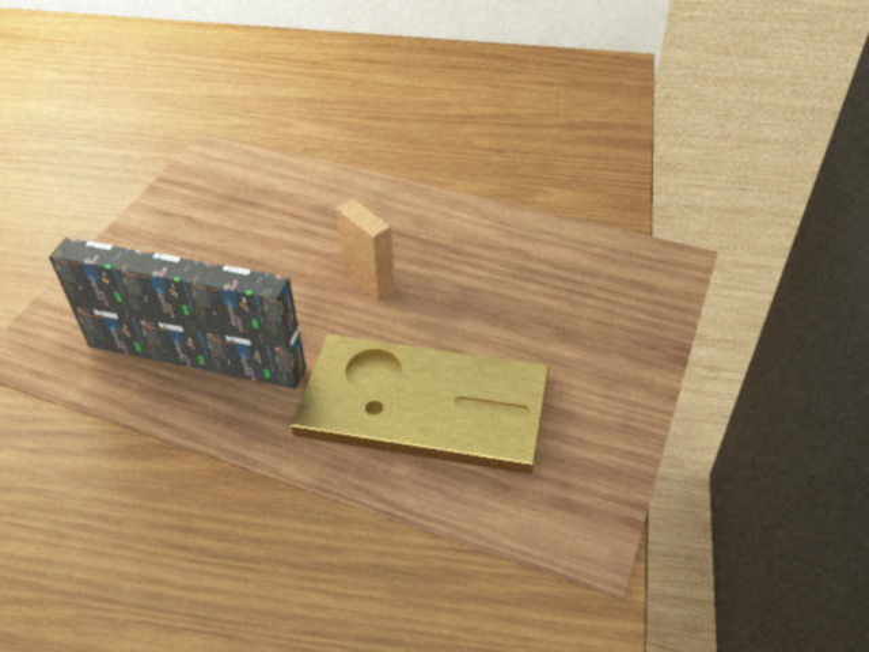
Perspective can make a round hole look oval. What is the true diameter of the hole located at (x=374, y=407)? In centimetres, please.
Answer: 1.5
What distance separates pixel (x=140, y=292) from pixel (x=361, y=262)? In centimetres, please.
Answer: 19.8
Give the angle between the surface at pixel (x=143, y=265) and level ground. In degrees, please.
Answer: 1
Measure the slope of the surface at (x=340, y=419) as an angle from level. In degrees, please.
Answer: 0
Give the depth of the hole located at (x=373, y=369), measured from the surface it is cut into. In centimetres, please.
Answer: 0.8
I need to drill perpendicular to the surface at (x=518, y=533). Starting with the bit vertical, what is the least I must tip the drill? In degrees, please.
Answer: 0
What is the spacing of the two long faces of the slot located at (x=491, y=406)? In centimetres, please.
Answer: 1.2
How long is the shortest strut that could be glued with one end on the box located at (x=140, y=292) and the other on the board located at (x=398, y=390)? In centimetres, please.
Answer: 1.1
